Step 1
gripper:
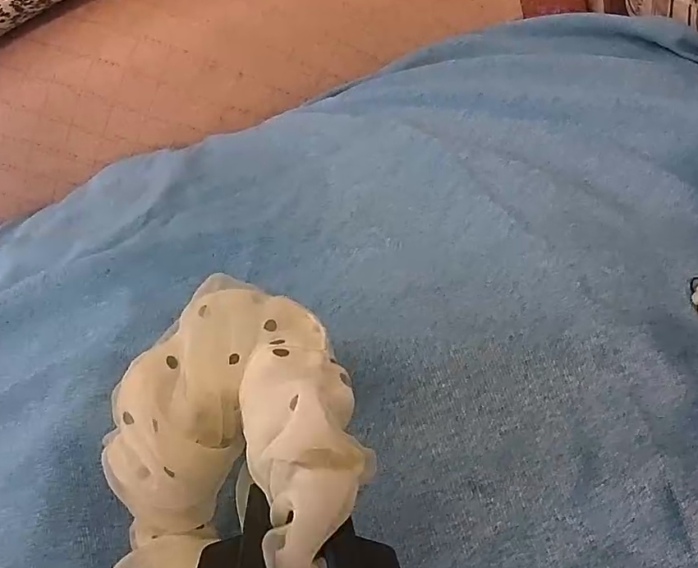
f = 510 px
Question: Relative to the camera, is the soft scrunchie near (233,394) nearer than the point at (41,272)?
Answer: Yes

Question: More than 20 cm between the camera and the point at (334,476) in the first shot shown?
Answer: No

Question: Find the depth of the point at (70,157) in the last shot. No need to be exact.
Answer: 44 cm

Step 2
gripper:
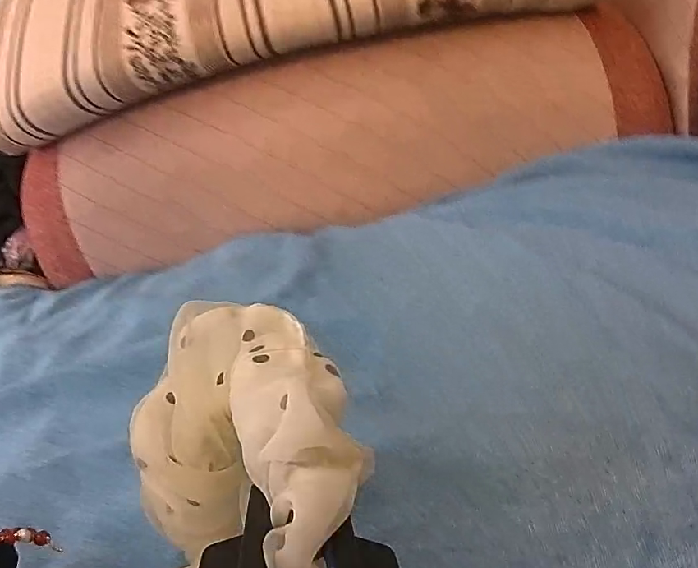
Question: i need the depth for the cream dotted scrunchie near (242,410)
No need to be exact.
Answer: 12 cm

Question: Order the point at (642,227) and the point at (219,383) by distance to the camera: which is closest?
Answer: The point at (219,383)

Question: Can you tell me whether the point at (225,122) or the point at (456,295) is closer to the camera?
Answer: The point at (456,295)

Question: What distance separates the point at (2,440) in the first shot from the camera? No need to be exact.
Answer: 21 cm

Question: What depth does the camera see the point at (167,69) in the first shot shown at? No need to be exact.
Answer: 42 cm

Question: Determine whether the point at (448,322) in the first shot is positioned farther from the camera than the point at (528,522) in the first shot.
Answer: Yes

